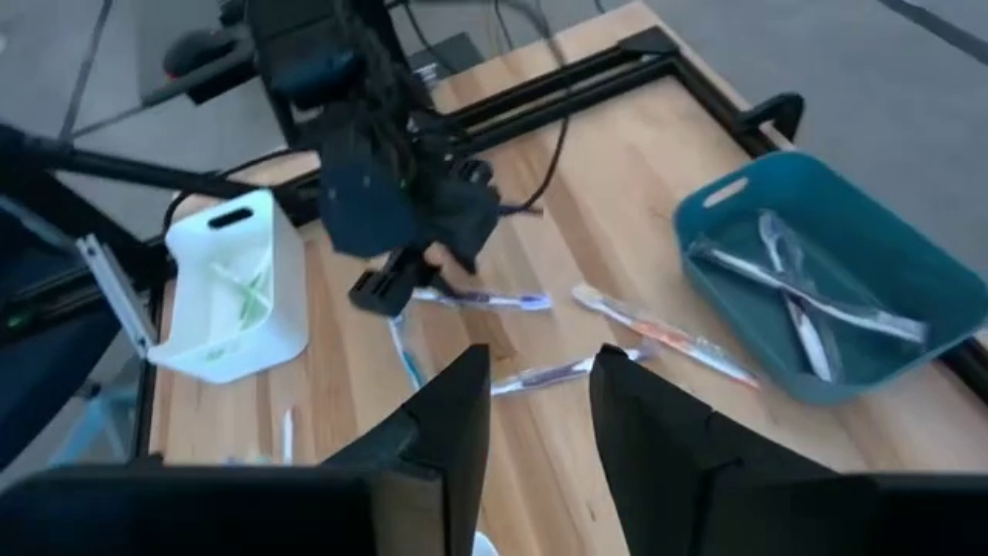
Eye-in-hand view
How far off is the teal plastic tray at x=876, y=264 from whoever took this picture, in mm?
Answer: 418
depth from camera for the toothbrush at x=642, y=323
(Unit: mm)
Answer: 474
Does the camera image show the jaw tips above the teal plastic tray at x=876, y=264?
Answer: no
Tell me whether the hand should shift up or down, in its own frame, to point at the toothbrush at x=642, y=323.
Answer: down
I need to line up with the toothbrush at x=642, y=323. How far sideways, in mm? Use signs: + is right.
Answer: +129
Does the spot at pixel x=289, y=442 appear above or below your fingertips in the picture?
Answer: below
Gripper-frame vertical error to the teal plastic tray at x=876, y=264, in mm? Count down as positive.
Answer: +79
